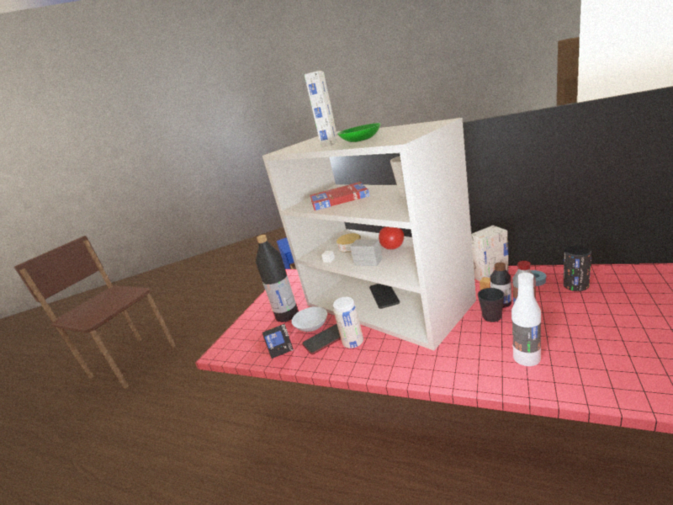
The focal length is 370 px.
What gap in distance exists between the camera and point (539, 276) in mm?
1157

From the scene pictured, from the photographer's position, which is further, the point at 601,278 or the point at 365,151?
the point at 601,278

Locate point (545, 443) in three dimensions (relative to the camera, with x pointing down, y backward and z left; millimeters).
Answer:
(714, -1370, -783)

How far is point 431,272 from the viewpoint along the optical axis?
3.017 ft

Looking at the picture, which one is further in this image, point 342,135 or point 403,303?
point 403,303

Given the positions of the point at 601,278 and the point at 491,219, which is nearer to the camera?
the point at 601,278

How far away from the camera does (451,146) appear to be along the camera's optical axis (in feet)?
2.98

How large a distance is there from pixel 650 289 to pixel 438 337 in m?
0.61

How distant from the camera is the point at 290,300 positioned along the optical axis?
126.6cm

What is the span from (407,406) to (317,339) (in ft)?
2.54

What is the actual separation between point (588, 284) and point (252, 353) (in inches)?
40.60

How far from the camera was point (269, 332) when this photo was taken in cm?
109.0

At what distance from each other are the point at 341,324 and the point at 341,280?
1.316ft

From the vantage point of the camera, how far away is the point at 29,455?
6.243 feet

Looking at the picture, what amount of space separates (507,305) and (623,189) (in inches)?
27.58

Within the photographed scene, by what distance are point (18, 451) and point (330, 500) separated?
1.78m

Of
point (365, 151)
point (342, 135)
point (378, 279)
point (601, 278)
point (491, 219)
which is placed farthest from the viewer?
point (491, 219)

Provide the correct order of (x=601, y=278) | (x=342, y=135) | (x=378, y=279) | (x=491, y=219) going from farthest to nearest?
(x=491, y=219), (x=601, y=278), (x=378, y=279), (x=342, y=135)

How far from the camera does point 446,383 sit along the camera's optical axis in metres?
0.88

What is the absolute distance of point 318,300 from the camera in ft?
4.38

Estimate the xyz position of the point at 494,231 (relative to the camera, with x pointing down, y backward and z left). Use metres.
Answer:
(-0.070, -1.187, -0.512)

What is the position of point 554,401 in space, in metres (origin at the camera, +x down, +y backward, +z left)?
(0.315, -0.775, -0.462)

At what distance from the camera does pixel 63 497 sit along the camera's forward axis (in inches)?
63.95
